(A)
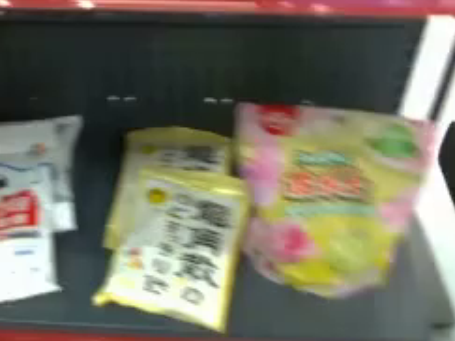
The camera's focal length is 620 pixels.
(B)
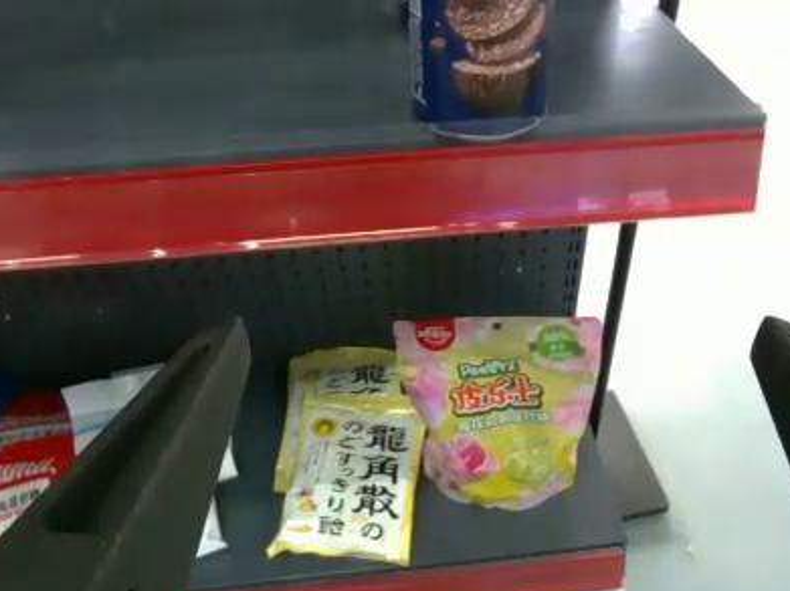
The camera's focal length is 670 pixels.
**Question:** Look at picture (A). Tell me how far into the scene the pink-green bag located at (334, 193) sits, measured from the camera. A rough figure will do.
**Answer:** 59 cm

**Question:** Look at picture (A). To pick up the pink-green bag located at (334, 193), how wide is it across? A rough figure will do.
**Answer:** 15 cm

